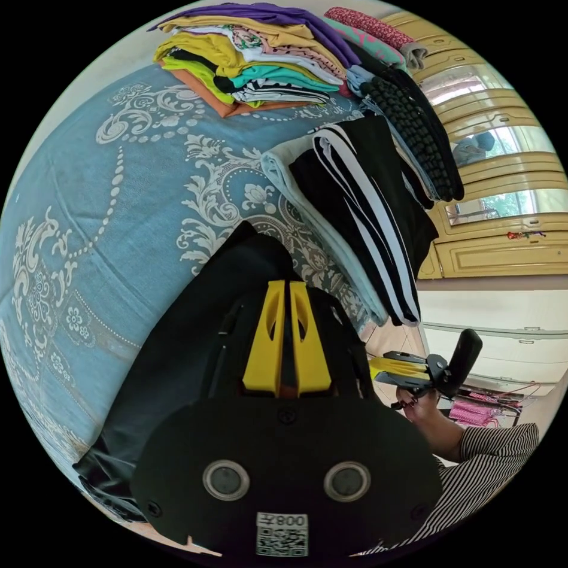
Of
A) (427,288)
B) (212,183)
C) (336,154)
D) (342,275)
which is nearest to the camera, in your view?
(336,154)

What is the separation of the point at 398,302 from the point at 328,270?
0.183 meters

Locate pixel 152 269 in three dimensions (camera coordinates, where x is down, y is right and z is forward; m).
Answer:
(-0.027, -0.223, 0.232)

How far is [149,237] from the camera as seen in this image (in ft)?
0.751

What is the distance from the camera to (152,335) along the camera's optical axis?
221 millimetres

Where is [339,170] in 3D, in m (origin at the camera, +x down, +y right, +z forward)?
(-0.170, 0.081, 0.211)

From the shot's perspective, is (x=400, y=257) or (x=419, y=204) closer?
(x=400, y=257)

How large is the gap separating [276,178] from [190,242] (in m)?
0.197

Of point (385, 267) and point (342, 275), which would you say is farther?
point (342, 275)

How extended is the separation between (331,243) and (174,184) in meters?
0.329

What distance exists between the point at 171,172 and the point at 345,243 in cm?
37.1

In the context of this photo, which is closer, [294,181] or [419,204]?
[294,181]

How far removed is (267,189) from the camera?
322 millimetres

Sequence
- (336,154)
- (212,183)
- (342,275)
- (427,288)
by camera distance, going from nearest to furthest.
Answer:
(336,154), (212,183), (342,275), (427,288)

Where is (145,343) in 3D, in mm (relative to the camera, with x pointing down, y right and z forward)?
(100, -243, 221)

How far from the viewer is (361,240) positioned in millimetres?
288

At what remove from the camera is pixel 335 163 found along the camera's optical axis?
204 mm

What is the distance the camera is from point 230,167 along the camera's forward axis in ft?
0.932

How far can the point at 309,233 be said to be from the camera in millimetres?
362

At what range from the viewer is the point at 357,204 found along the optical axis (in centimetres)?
23.7

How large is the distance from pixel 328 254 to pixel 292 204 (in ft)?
0.452

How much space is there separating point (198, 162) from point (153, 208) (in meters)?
0.126

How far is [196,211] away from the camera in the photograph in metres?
0.263
